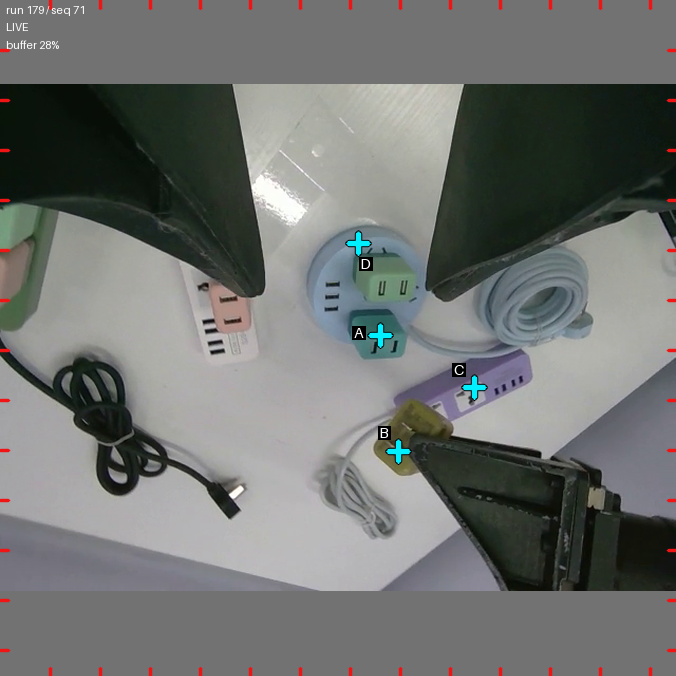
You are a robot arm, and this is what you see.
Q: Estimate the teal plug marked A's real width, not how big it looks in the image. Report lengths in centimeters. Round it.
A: 5 centimetres
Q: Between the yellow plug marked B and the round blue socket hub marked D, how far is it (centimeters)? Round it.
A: 18 centimetres
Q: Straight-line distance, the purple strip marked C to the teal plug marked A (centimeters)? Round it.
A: 18 centimetres
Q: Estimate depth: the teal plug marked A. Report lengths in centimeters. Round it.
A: 34 centimetres
